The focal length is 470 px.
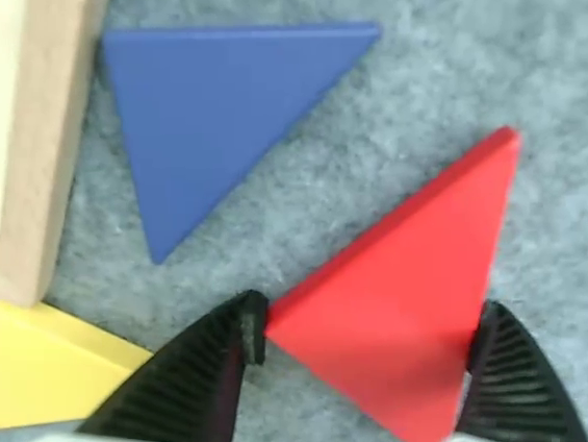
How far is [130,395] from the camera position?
8.5cm

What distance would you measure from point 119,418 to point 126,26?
0.070m

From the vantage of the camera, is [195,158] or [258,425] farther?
[258,425]

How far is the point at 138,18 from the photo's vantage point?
0.287 ft

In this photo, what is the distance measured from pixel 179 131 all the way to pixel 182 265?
3.9 centimetres

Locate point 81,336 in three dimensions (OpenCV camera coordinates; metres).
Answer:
(-0.053, 0.028, 0.118)

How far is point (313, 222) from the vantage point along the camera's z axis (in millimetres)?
105

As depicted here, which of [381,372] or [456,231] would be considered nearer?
[456,231]

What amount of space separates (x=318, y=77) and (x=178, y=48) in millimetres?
25

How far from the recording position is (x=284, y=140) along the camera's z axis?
97mm

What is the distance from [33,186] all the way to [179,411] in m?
0.054

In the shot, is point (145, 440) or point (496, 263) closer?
point (145, 440)

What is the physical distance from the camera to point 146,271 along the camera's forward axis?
4.59 inches

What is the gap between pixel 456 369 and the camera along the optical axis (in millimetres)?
108

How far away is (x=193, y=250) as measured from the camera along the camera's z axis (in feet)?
0.368

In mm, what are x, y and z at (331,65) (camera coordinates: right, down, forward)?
(6, -27, 80)

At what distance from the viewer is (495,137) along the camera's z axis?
0.288 feet
